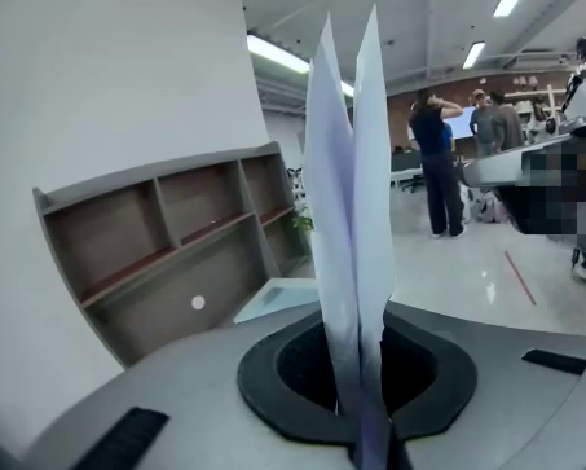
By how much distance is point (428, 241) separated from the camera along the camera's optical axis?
6.119 ft

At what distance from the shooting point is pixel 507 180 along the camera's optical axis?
90 mm

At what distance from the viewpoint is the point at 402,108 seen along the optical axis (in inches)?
149.55

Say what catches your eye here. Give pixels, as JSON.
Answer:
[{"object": "sheet", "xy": [353, 210]}]

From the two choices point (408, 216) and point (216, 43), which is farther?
point (408, 216)

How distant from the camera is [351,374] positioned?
0.085 meters

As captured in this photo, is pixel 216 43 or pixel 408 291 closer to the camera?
pixel 216 43

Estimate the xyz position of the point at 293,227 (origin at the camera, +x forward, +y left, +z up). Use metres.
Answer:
(1.063, 0.001, 0.041)

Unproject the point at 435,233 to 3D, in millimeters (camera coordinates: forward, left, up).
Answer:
(1914, -1656, -36)

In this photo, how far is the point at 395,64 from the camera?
265.1 centimetres

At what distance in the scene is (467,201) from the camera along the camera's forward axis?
1814mm

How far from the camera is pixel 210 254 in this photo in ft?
2.549

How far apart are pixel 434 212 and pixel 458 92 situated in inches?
161.68

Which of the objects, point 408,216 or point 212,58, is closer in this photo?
point 212,58

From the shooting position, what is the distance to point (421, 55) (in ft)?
7.217

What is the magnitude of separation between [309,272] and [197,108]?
2.795 ft

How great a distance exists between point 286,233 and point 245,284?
0.358 metres

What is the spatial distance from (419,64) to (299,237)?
4.597 m
